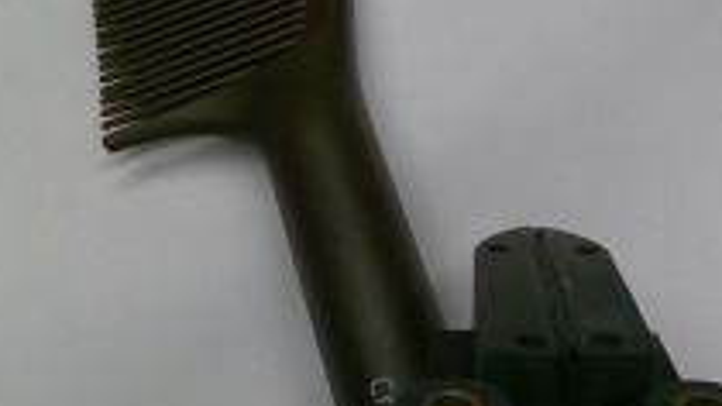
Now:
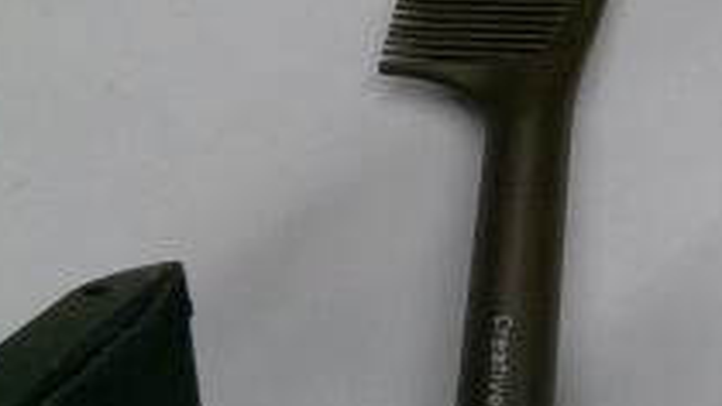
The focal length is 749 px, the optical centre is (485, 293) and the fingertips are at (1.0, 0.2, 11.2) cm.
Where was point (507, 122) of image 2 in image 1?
[285, 138]
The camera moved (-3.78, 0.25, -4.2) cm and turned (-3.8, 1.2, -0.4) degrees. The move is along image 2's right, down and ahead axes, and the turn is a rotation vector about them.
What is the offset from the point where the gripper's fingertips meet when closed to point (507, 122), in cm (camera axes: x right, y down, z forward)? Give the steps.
In image 1: (285, 138)
Lens distortion: small
Without the rotation = (285, 138) rotated by (3.8, -1.2, 0.4) degrees = (266, 83)
Disparity in x = 266 - 507 = -241 px
Pixels from centre = 266 - 485 = -219 px
Depth = (focal length * move right - pixels from centre * move ahead) / disparity = (749 * (-3.78) - (-219) * (-4.2)) / (-241) = (-2831.22 - 919.8) / (-241) = -3751.02 / (-241) = 15.6 cm
Right of the camera = (x - centre x) * depth / focal length = (507 - 485) * 15.6 / 749 = 0.5 cm
Down from the camera = (y - centre y) * depth / focal length = (122 - 293) * 15.6 / 749 = -3.6 cm
Offset = (right, down, depth) - fingertips = (0.5, -3.6, 15.6) - (1.0, 0.2, 11.2) = (-0.5, -3.8, 4.4) cm
Would the fingertips close on that exact spot? no
